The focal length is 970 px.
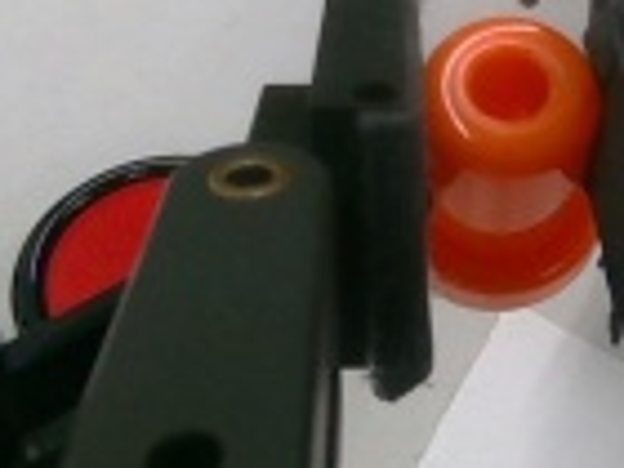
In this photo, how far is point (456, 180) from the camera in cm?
10.2

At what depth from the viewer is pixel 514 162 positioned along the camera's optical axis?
0.325ft

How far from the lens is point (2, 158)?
25.9cm

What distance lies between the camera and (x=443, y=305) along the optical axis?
0.239 meters

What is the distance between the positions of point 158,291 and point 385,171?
0.077ft

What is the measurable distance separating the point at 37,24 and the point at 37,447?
24.0 cm

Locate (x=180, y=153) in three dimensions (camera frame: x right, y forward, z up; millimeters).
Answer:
(-34, 263, 22)

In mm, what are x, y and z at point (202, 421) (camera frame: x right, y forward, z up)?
(-6, 56, -10)

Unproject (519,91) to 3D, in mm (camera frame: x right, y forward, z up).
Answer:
(23, 103, 16)

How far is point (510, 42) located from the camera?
0.101 m

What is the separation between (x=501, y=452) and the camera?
0.216m

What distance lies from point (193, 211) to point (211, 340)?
0.048ft

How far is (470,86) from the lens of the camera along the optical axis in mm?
102

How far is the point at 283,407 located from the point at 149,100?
22.7 cm

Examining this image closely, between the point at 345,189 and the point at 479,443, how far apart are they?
14.8cm

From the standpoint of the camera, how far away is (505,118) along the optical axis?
0.102m

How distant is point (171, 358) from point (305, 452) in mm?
11

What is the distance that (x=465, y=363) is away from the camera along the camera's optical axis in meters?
0.229
